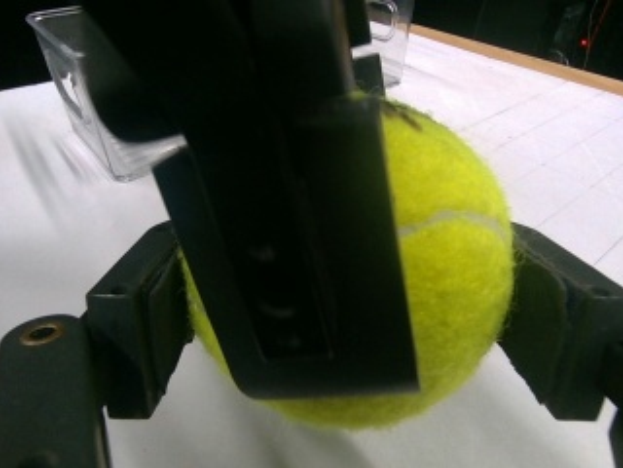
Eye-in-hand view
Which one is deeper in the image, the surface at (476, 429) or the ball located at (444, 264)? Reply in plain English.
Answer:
The more distant is the surface at (476, 429).
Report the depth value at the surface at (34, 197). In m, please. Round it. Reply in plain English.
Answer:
The surface at (34, 197) sits about 0.22 meters away.
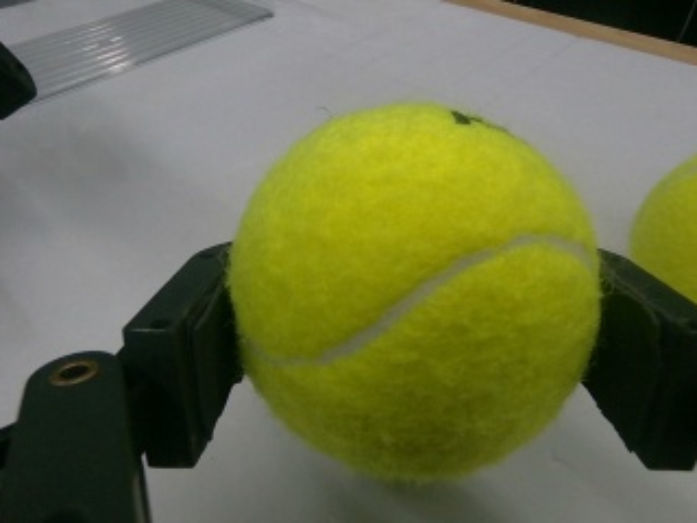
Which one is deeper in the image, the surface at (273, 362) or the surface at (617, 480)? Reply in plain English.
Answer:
The more distant is the surface at (617, 480).
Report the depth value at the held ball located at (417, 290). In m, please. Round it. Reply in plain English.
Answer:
The held ball located at (417, 290) sits about 0.05 meters away.
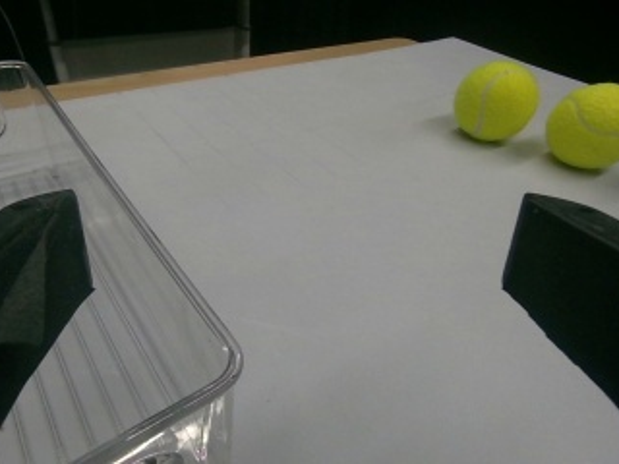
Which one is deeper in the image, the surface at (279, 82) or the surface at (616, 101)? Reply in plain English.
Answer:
The more distant is the surface at (279, 82).
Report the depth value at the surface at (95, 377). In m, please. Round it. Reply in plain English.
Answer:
The surface at (95, 377) sits about 0.16 meters away.
